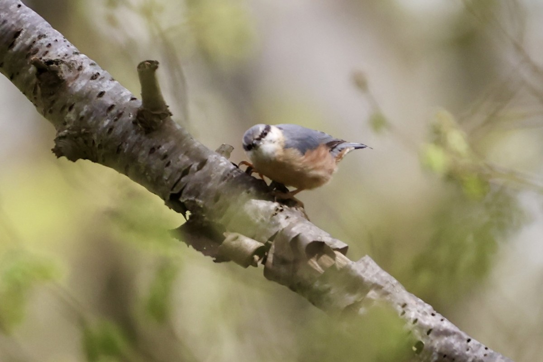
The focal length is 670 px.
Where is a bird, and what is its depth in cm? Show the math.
Location: (294, 155)
Endpoints: (243, 149), (370, 147)
Apparent size = sqrt((370 - 243)^2 + (149 - 147)^2) = 127 px
Actual size ≈ 11.8 cm
Distance = focal length * actual size / apparent size = 670 * 11.8 / 127 = 62.3 cm
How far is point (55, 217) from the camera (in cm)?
81.4
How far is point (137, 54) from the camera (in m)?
0.863
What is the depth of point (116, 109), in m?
0.560
